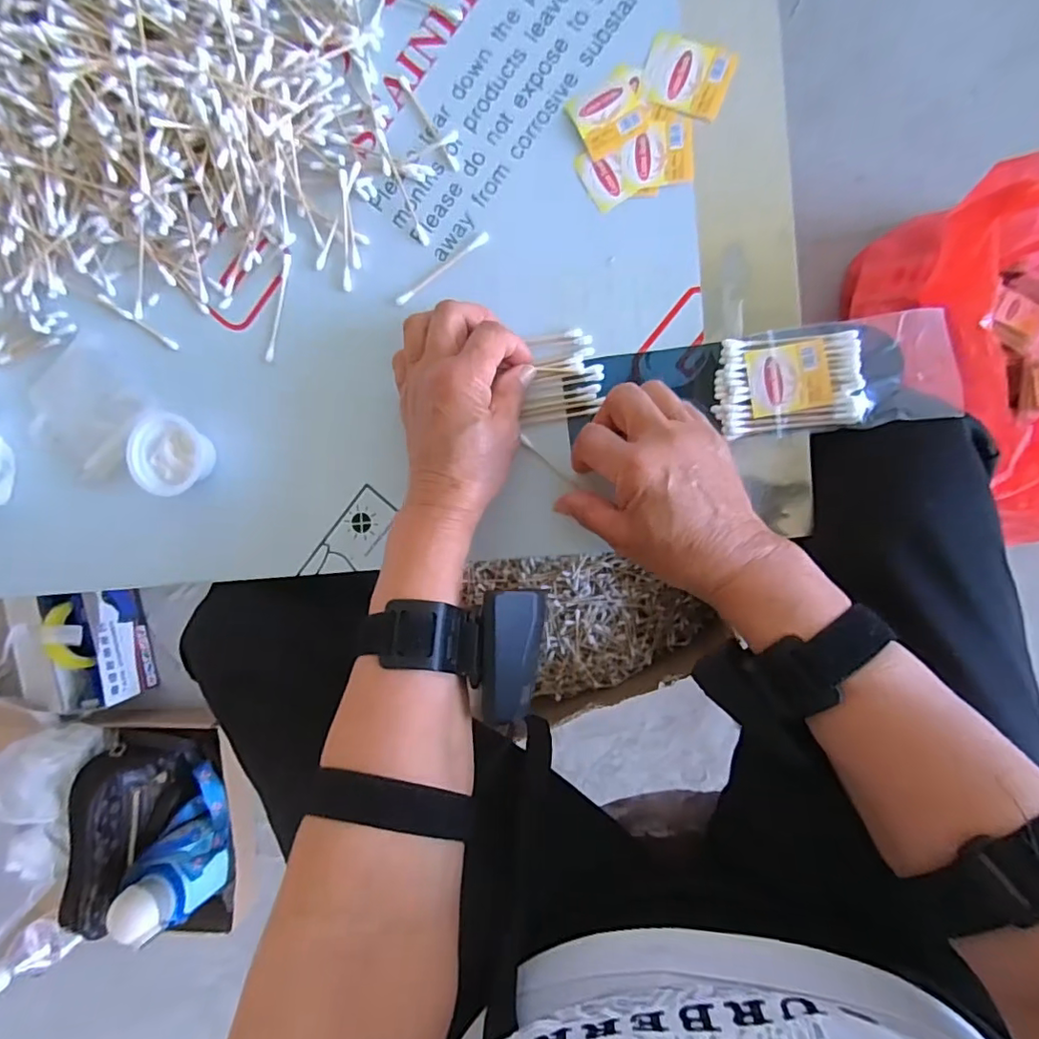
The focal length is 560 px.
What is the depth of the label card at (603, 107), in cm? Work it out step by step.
Edges: (575, 131), (643, 84)
Real span ≈ 5.1 cm
Apparent span = √((643 − 575)² + (131 − 84)²) = 83 px
Distance = focal length × real span / apparent span = 560 × 5.1 / 83 = 34.4 cm
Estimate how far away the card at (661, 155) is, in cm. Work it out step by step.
Edges: (655, 119), (655, 192)
Real span ≈ 4.5 cm
Apparent span = 192 − 119 = 73 px
Distance = focal length × real span / apparent span = 560 × 4.5 / 73 = 34.5 cm
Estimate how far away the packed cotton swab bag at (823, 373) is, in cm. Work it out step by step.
Edges: (714, 388), (956, 360)
Real span ≈ 14.2 cm
Apparent span = √((956 − 714)² + (388 − 360)²) = 244 px
Distance = focal length × real span / apparent span = 560 × 14.2 / 244 = 32.6 cm
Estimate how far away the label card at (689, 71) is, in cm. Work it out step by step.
Edges: (645, 62), (728, 89)
Real span ≈ 5.4 cm
Apparent span = √((728 − 645)² + (89 − 62)²) = 87 px
Distance = focal length × real span / apparent span = 560 × 5.4 / 87 = 34.8 cm
